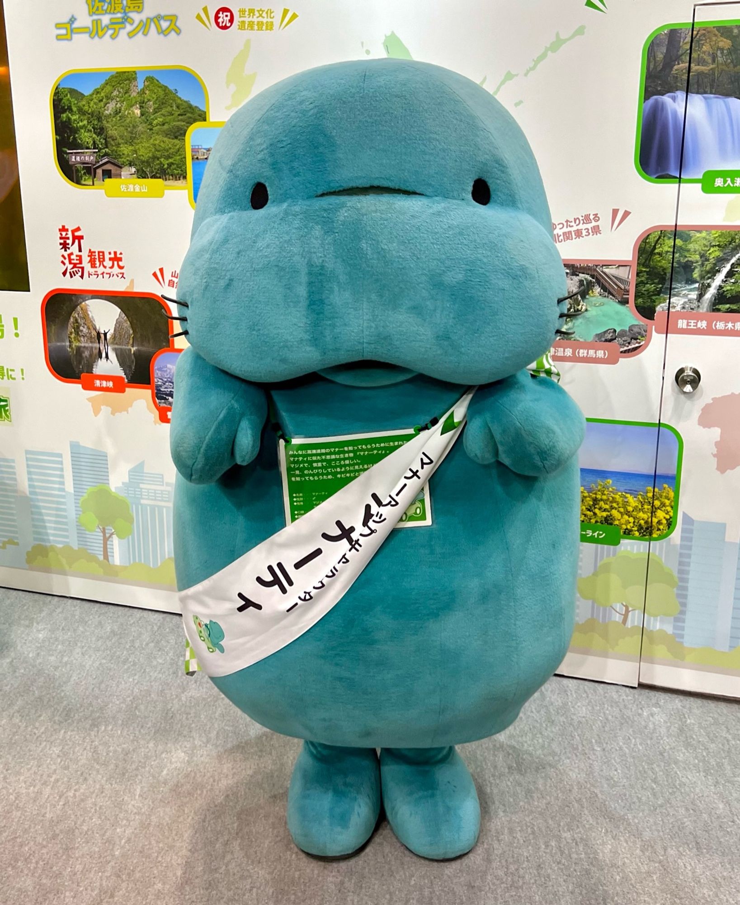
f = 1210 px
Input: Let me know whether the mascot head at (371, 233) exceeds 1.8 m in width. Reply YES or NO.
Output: NO
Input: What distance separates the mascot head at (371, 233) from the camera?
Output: 2.44 m
